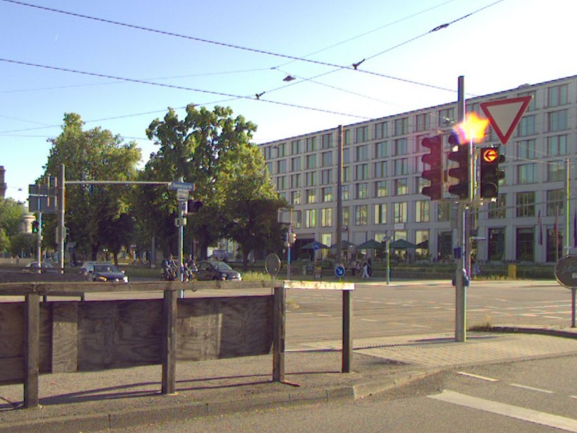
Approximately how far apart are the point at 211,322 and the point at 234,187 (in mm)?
52714

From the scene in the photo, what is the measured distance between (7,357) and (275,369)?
2.97m

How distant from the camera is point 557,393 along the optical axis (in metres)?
8.06

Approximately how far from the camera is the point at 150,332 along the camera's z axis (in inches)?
251

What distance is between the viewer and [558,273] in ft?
48.3

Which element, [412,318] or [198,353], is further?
[412,318]

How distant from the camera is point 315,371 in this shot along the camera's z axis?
784 centimetres

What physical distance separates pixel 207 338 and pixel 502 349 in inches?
232

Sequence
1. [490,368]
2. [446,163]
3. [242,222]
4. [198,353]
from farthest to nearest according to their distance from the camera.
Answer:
[242,222] → [446,163] → [490,368] → [198,353]

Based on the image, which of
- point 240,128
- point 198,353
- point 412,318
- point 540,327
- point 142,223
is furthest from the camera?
point 142,223

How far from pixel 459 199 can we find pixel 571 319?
5.67 meters

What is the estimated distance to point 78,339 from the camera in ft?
19.2

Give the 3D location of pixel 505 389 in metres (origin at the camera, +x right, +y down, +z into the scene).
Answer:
(2.35, 1.87, 8.02)

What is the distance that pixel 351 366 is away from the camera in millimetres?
8661

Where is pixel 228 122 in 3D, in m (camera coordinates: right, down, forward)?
(-6.13, -8.94, 66.82)

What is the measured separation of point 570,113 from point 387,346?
85.2 m

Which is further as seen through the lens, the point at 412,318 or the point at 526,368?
the point at 412,318

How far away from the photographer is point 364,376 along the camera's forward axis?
7.67 m

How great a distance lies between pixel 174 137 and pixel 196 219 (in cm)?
861

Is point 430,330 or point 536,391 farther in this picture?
point 430,330

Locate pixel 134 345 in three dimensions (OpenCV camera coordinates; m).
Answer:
(-1.48, 1.19, 6.24)

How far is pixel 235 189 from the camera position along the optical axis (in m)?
58.5

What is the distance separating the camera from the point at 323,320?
1523cm
